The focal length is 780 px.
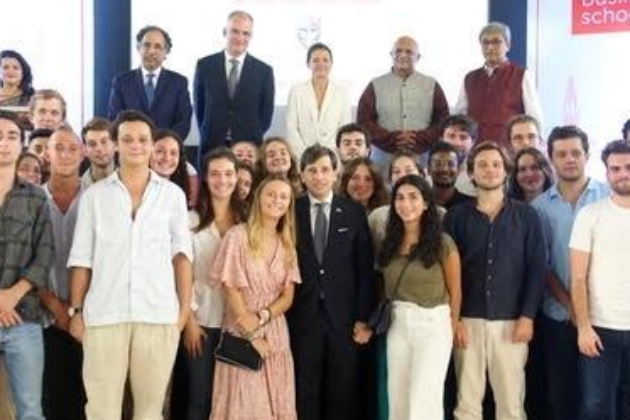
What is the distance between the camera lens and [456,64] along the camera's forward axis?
5.95 m

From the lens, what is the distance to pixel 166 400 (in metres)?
3.84

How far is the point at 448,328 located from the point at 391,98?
2.04m

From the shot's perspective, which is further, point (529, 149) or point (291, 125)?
point (291, 125)

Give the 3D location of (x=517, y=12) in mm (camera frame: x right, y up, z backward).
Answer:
(1542, 1504, -5952)

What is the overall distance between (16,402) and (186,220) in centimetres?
107

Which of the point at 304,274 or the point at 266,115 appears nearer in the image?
the point at 304,274

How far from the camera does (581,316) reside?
3.43m

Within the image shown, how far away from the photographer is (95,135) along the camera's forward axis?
3704mm

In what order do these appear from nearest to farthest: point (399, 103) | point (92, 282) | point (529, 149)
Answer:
point (92, 282), point (529, 149), point (399, 103)

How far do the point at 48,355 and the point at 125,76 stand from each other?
1984mm

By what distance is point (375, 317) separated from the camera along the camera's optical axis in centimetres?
364

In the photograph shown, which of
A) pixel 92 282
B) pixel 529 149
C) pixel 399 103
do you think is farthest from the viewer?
pixel 399 103

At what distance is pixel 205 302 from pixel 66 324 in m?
0.63

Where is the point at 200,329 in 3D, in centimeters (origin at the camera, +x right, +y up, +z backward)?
(-53, -55, -359)

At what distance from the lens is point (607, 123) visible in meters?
5.84

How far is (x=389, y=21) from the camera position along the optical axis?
5.94 meters

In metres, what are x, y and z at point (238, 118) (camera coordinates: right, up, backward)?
(-0.50, 0.60, -5.11)

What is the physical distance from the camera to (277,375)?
140 inches

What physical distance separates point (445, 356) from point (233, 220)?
1.16m

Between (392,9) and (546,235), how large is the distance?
2771 millimetres

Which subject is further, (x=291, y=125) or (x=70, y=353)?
(x=291, y=125)

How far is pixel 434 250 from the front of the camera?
11.4 feet
